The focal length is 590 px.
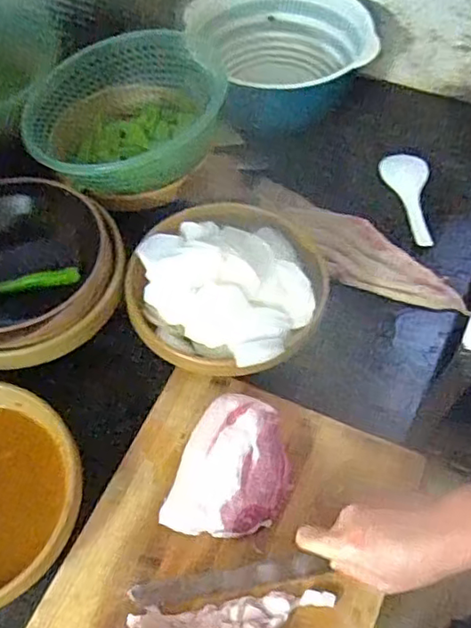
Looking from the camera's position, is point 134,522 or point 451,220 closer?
point 134,522

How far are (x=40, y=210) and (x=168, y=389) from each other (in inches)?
10.60

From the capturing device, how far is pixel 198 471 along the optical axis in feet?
1.881

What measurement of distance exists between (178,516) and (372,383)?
0.298 meters

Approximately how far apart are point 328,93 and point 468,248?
36.6cm

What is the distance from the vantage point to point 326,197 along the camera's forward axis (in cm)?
86.2

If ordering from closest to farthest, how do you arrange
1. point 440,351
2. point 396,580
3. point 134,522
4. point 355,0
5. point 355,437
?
point 396,580
point 134,522
point 355,437
point 440,351
point 355,0

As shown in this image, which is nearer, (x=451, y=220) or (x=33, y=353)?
(x=33, y=353)

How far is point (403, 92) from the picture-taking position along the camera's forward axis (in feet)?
3.424

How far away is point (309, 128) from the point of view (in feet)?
3.135

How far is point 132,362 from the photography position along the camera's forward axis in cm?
68.5

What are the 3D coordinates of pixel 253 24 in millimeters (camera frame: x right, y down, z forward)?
(26, -460, 984)

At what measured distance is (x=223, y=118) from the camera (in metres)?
0.919

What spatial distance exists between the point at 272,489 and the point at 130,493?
147 millimetres

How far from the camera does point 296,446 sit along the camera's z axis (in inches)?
25.15

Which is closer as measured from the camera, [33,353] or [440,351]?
[33,353]

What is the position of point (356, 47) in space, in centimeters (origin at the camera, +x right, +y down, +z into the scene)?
(18.4, -40.9, 96.4)

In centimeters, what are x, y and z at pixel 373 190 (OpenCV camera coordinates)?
(19.5, -17.5, 88.2)

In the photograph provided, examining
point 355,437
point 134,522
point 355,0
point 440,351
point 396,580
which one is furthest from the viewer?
point 355,0

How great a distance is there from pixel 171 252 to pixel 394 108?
54.6 cm

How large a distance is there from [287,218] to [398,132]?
0.292 metres

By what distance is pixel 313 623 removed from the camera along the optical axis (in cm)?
53.4

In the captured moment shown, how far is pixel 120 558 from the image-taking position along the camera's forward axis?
55.4 centimetres
